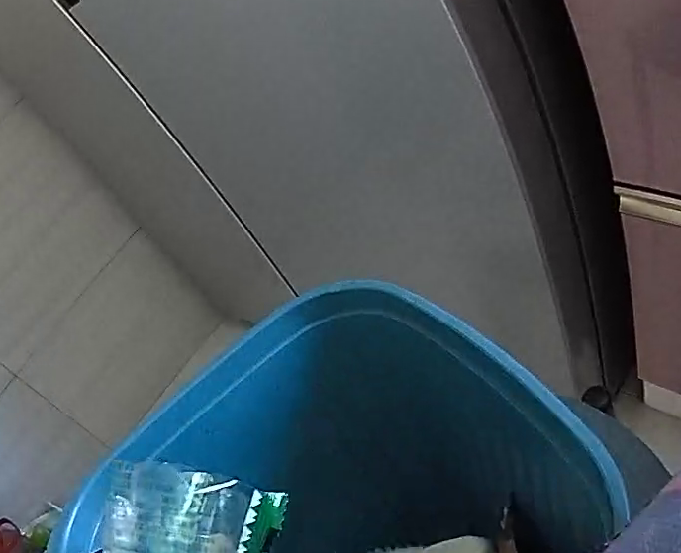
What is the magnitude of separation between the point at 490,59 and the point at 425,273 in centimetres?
34.1

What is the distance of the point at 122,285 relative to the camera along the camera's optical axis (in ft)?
4.236

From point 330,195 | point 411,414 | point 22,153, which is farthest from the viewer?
point 22,153

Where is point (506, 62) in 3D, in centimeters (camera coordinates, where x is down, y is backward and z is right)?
(-19.3, -49.8, 14.6)

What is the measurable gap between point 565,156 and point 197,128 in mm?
479

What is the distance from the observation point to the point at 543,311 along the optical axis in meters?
0.668

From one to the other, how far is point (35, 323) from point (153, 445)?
3.480ft

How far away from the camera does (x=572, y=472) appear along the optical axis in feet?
0.576

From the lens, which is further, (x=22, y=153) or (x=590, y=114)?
(x=22, y=153)

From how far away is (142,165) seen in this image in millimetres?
1018

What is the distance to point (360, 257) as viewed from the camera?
2.773 feet

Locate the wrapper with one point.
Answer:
[170,525]

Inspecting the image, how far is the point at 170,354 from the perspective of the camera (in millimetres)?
1402

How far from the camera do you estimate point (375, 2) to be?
1.566 ft

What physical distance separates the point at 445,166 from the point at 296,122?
0.601 feet

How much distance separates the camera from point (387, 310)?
0.250 metres

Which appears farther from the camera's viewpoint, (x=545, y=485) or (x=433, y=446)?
(x=433, y=446)

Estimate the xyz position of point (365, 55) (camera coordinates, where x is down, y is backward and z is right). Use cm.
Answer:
(-20.5, -53.5, 2.8)
